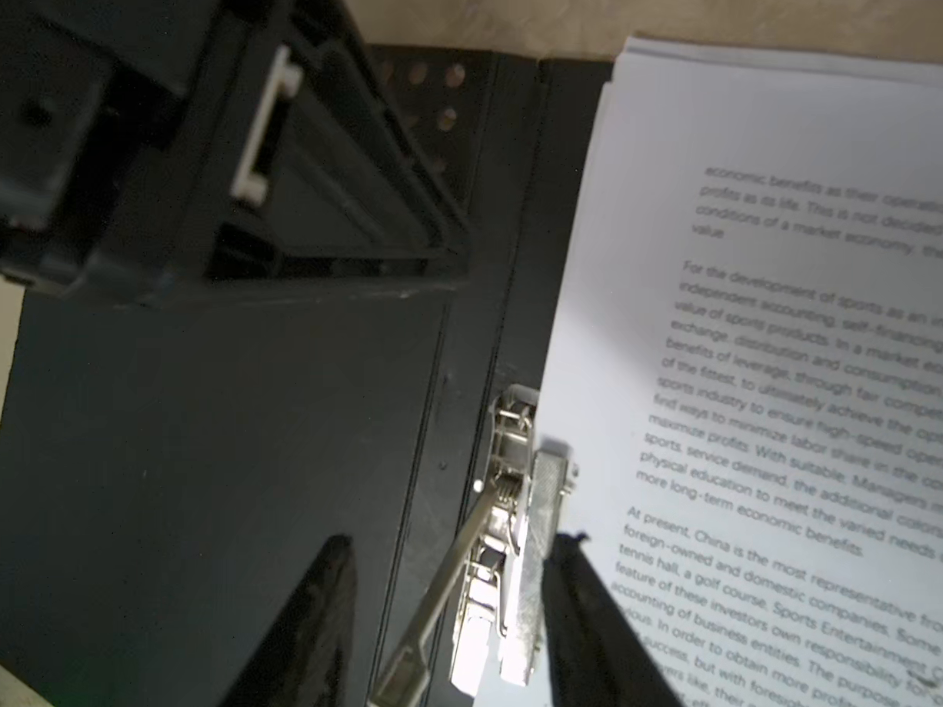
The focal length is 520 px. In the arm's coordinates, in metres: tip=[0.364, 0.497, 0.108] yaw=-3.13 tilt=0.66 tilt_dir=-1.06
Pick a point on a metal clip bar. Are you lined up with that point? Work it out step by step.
Metal clip bar: pixel (518, 500)
Where the gripper would land, going straight down: (534, 463)
Gap right in the picture ≈ -0.007 m
Gap up in the picture ≈ -0.012 m
Picture right, in the arm's axes = (cos(yaw), sin(yaw)) = (cos(-3.13), sin(-3.13)) = (-1.000, -0.012)
Picture up, in the arm's axes = (-sin(yaw), cos(yaw)) = (0.012, -1.000)
Move = gap right · picture right + gap up · picture up = -0.007 · (-1.000, -0.012) + (-0.012) · (0.012, -1.000) = (0.007, 0.012) m
Target = tip + move = (0.364, 0.497) + (0.007, 0.012) = (0.371, 0.509) m
Distance to move = √(0.007² + 0.012²) = 0.014 m
Lined up (within 0.02 m)? 0.014 < 0.02, so yes
